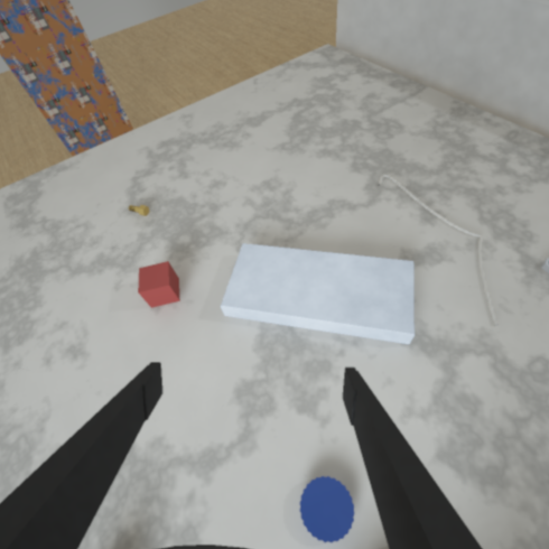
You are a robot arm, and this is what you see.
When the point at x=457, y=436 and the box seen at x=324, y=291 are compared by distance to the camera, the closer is the point at x=457, y=436.
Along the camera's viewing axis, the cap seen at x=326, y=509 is 27.4 cm out.
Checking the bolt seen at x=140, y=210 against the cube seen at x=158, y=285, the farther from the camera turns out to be the bolt.
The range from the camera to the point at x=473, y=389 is 32.6 cm.
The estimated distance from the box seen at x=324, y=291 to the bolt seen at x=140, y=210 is 32.4 cm.
